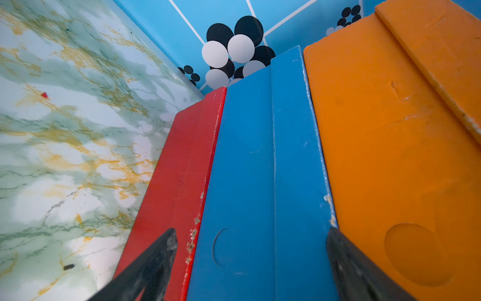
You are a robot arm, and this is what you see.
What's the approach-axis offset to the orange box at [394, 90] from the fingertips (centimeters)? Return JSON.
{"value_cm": 6.4}
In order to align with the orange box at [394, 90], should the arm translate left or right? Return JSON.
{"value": "right"}
